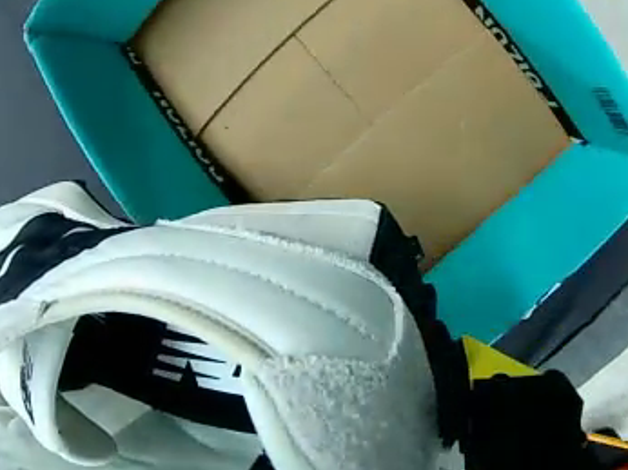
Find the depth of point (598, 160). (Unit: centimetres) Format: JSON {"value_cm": 23.2}
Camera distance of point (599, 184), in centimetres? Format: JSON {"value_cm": 21.3}
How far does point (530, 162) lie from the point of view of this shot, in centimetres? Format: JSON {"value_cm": 30.7}
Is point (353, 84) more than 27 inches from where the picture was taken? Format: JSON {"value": false}
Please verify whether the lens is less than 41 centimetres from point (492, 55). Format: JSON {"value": true}
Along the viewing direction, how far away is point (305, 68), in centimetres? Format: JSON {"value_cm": 32.2}
